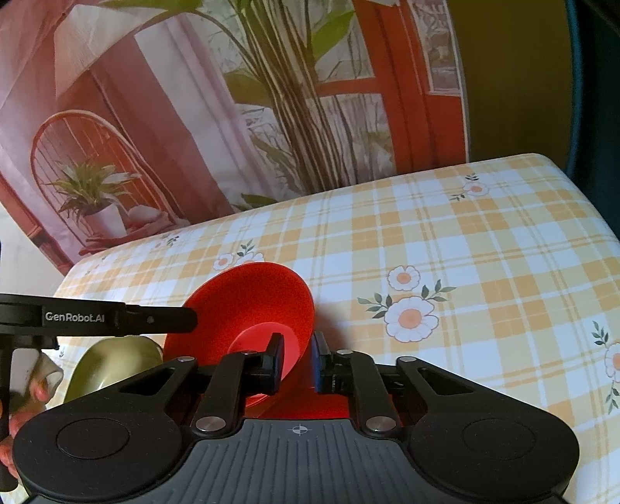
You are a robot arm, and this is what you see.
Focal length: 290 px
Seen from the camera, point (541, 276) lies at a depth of 6.8 in.
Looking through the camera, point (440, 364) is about 6.7 in away.
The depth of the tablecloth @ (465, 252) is 8.7 in.
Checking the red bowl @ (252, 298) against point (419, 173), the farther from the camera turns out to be point (419, 173).
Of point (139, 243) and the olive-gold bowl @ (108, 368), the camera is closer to the olive-gold bowl @ (108, 368).
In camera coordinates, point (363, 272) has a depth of 9.9 in.
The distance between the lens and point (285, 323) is 8.3 in.
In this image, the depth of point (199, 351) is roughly 8.1 in.
